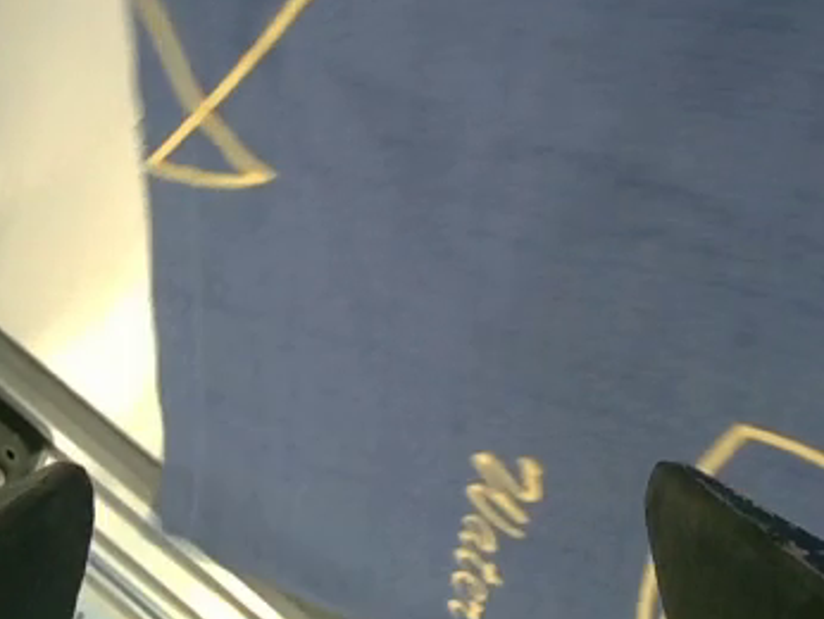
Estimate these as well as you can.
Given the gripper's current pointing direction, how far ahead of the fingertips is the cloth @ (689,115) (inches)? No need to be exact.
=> 5 in
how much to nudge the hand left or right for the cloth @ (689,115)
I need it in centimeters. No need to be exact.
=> right: 8 cm
